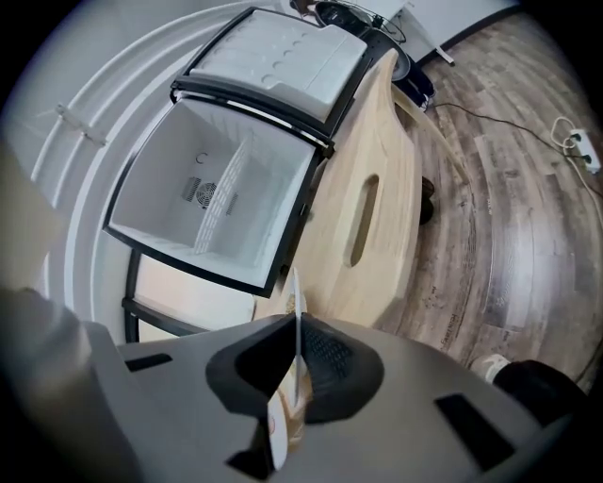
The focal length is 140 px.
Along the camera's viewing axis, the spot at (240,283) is twenty-eight centimetres out.
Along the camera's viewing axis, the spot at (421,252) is sixty-seven centimetres out.
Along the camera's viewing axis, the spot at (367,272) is twelve centimetres out.
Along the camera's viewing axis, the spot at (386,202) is thirteen centimetres out.
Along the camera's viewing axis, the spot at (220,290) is ninety-eight centimetres out.
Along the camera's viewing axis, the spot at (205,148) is forty-one centimetres out.
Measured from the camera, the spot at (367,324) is ten centimetres away.
